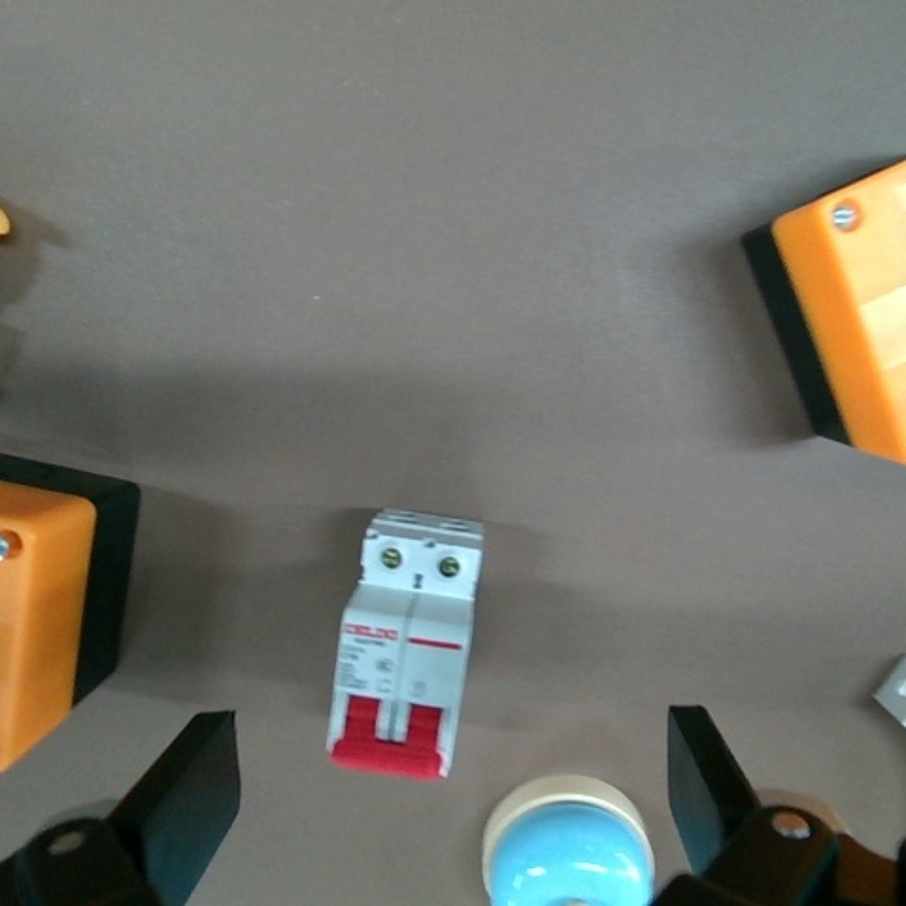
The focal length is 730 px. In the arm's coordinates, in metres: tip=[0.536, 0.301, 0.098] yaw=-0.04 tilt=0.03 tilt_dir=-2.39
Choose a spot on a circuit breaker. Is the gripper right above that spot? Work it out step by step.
Circuit breaker: pixel (401, 646)
Spot straight below the gripper: (464, 649)
Offset right in the picture ≈ -0.018 m
Offset up in the picture ≈ 0.000 m
Picture right, in the arm's axes = (cos(yaw), sin(yaw)) = (cos(-0.04), sin(-0.04)) = (0.999, -0.040)
Picture up, in the arm's axes = (-sin(yaw), cos(yaw)) = (0.040, 0.999)
Move = offset right × picture right + offset up × picture up = -0.018 × (0.999, -0.040) + 0.000 × (0.040, 0.999) = (-0.018, 0.001) m
New position = tip + move = (0.536, 0.301) + (-0.018, 0.001) = (0.518, 0.302) m
Length of the move = √((-0.018)² + 0.001²) = 0.018 m
Lined up (within 0.02 m)? 0.018 < 0.02, so yes
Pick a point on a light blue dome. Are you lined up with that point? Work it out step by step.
Light blue dome: pixel (570, 842)
Spot straight below the gripper: (464, 649)
Offset right in the picture ≈ 0.033 m
Offset up in the picture ≈ -0.089 m
Picture right, in the arm's axes = (cos(yaw), sin(yaw)) = (cos(-0.04), sin(-0.04)) = (0.999, -0.040)
Picture up, in the arm's axes = (-sin(yaw), cos(yaw)) = (0.040, 0.999)
Move = offset right × picture right + offset up × picture up = 0.033 × (0.999, -0.040) + (-0.089) × (0.040, 0.999) = (0.029, -0.090) m
New position = tip + move = (0.536, 0.301) + (0.029, -0.090) = (0.565, 0.211) m
Length of the move = √(0.029² + (-0.090)²) = 0.095 m
Lined up (within 0.02 m)? 0.095 ≥ 0.02, so no
